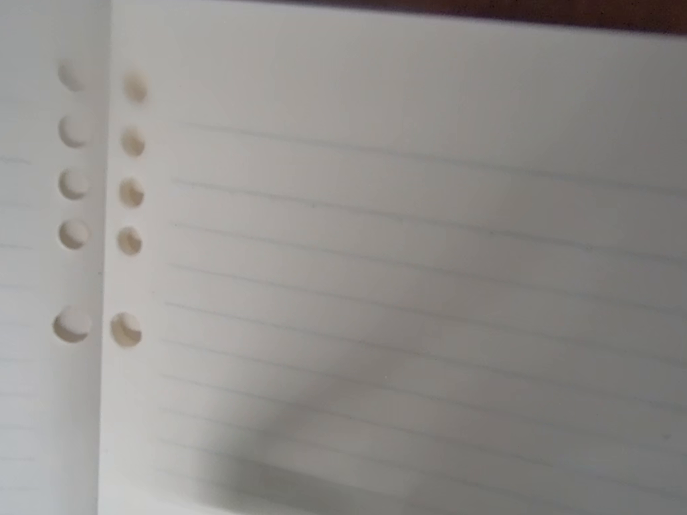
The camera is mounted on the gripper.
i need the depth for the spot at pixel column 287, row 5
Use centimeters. 8.6
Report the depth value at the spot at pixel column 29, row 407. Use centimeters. 9.0
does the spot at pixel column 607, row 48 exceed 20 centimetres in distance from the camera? no
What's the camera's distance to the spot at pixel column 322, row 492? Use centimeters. 10.0
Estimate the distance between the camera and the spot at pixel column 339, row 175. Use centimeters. 9.0
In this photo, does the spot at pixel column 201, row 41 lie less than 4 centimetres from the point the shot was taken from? no
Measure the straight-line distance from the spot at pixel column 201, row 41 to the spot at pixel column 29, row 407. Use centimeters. 8.3
